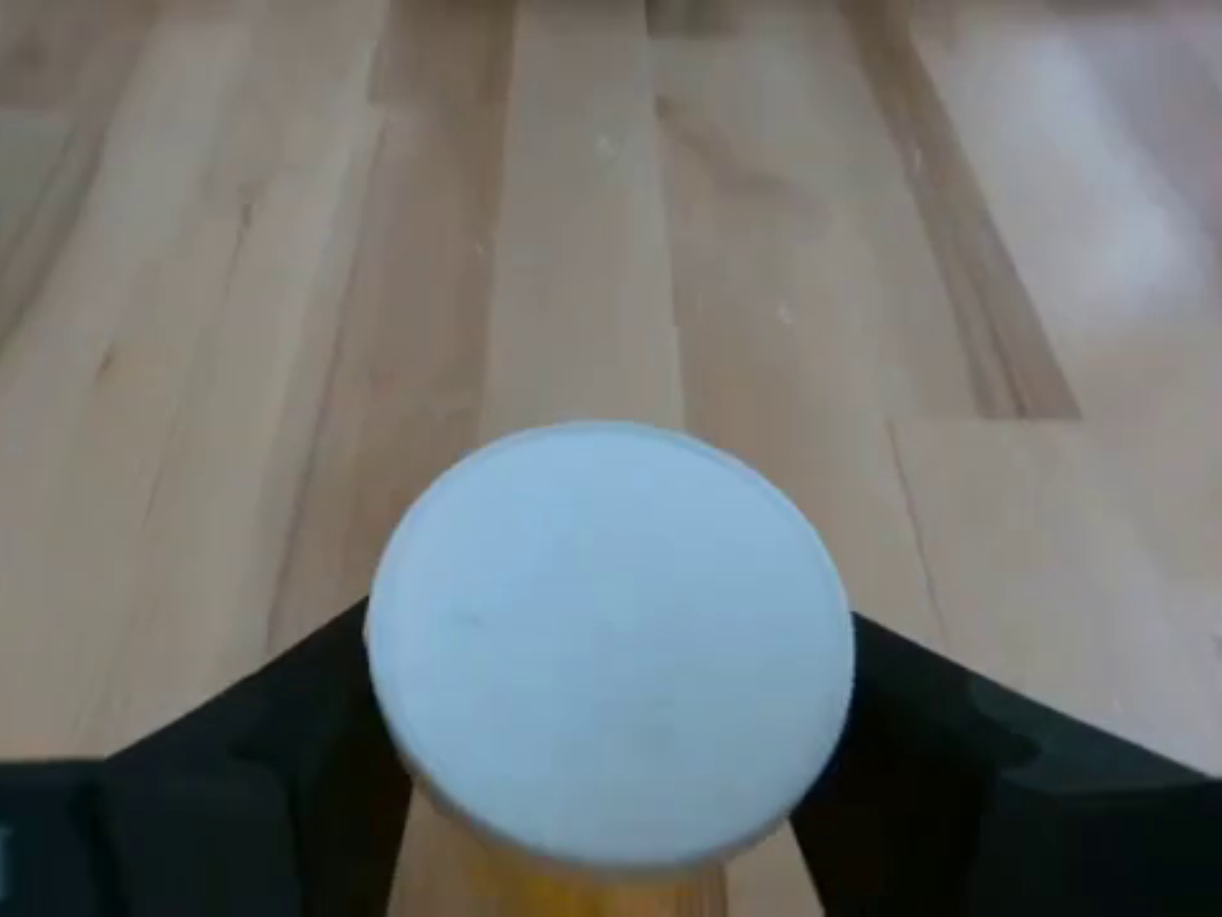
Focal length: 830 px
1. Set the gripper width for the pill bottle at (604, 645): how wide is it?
About 1.7 in
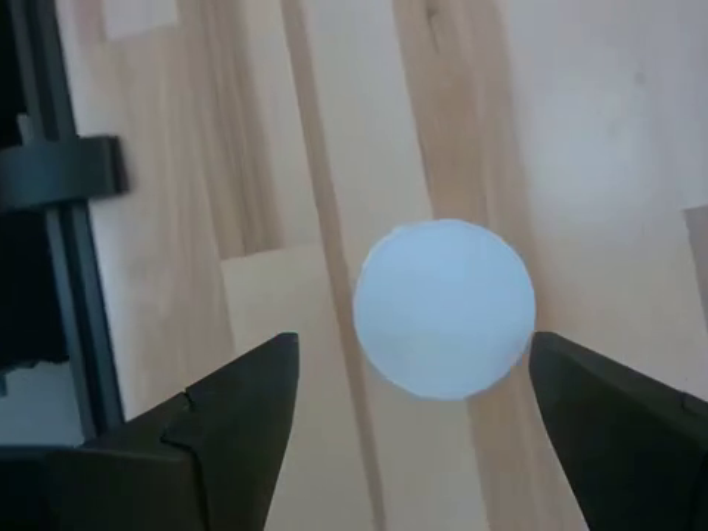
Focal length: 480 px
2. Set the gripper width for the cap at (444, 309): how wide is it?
About 1.8 in
